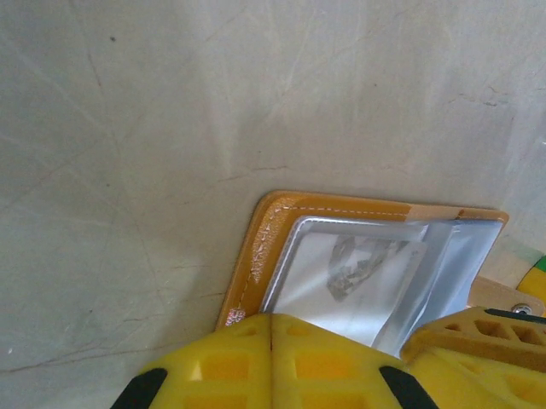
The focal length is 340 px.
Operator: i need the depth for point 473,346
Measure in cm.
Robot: 11.3
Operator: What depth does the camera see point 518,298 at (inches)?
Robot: 7.1
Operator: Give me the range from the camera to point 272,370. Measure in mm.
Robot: 62
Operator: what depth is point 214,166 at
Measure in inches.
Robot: 2.6
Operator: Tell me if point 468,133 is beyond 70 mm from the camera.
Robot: yep
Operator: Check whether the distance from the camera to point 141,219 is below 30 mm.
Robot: nope
